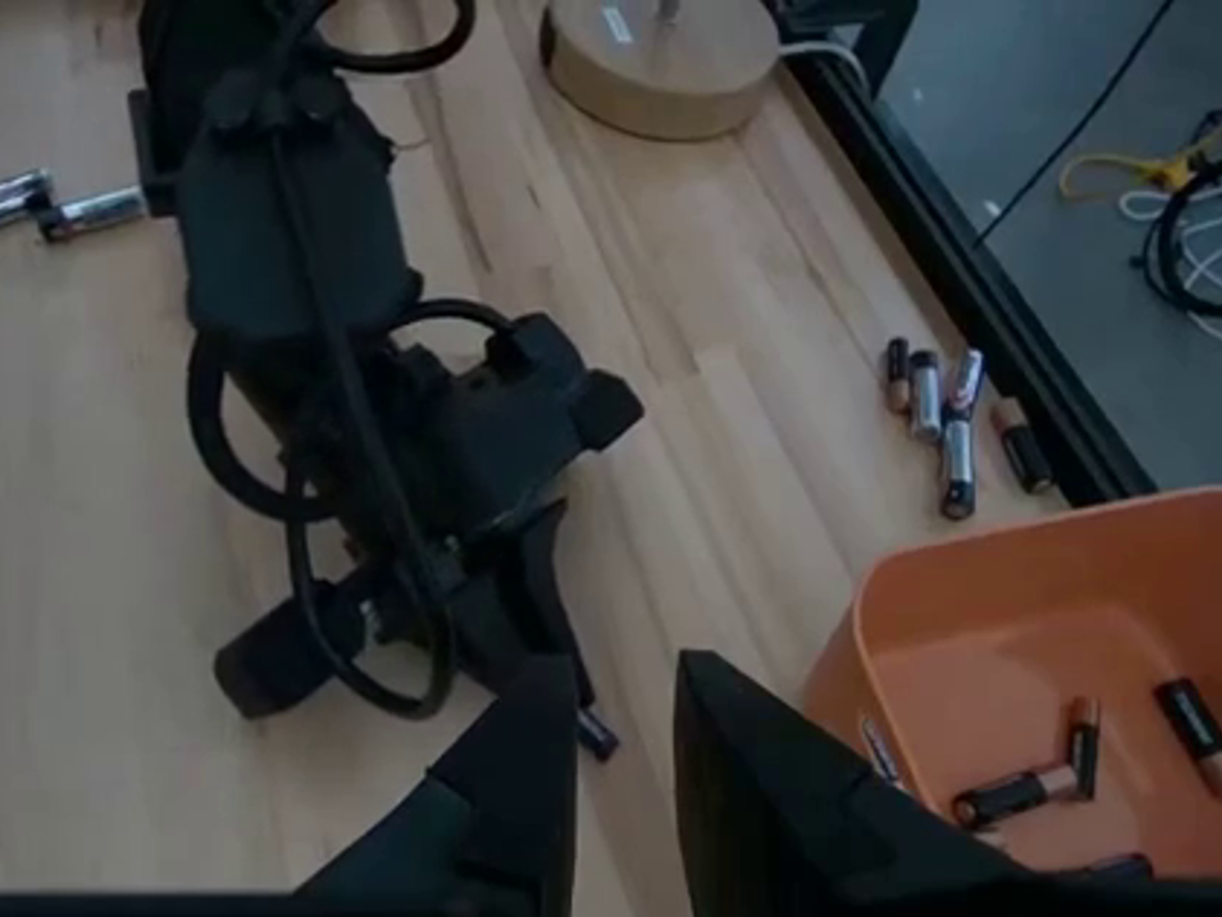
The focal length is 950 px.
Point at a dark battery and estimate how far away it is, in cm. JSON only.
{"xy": [1028, 787], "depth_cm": 36.1}
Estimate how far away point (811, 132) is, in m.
0.574
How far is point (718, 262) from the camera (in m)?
0.504
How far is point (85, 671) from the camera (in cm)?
34.9
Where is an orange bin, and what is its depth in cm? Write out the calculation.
Position in the image: (1113, 599)
Edge pixels: (1117, 506), (1117, 854)
Apparent span = 854 - 506 = 348 px
Real span ~ 13.7 cm
Depth = focal length * real span / apparent span = 950 * 13.7 / 348 = 37.4 cm
